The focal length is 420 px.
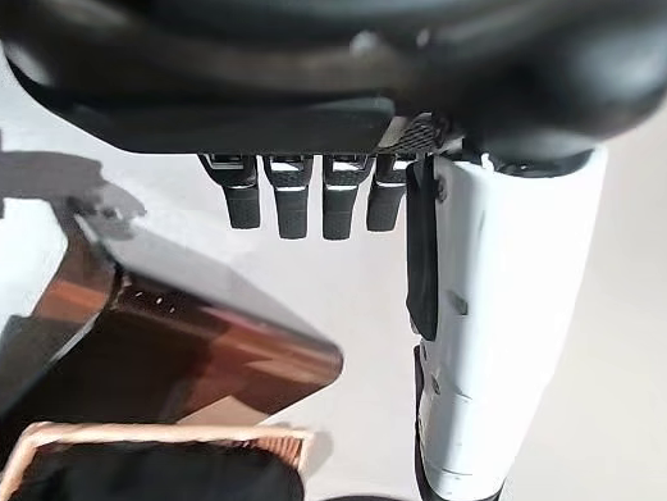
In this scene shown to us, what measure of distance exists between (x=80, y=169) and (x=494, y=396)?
28.68 inches

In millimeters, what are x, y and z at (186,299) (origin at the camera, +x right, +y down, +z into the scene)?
(-147, 49, 405)

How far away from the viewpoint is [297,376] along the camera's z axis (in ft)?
1.610

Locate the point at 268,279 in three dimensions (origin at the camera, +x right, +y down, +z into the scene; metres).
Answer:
(-0.144, 0.065, 0.882)

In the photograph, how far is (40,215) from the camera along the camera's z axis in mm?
623

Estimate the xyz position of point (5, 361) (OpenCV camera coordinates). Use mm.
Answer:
(-497, 169, 607)

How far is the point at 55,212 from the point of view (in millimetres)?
634

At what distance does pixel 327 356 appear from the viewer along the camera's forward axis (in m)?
0.522

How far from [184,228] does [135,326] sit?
42.3 cm

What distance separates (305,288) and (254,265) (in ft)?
0.442

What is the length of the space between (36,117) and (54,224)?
0.159 m

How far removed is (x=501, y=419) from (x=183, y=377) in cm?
37.8

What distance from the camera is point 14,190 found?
597mm

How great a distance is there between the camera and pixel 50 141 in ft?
2.028

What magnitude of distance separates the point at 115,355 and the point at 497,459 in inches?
14.33

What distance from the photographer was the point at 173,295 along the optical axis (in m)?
0.394

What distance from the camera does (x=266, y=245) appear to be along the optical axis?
0.873 metres

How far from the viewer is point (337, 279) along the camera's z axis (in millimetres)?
950
